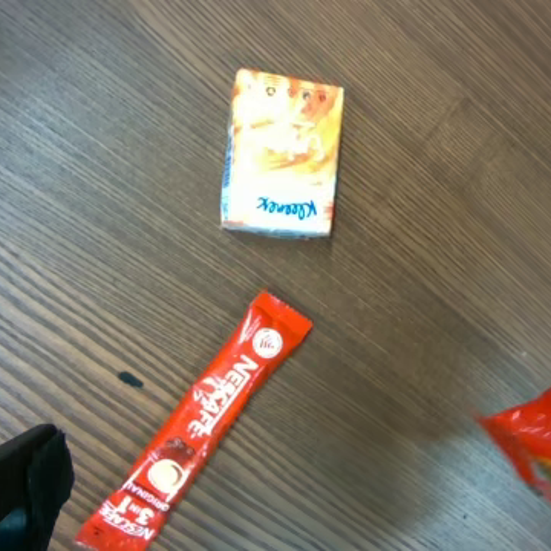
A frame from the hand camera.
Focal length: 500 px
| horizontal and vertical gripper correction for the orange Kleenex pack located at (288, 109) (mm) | left 14; up 40 |
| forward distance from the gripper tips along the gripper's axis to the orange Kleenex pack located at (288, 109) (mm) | 177 |
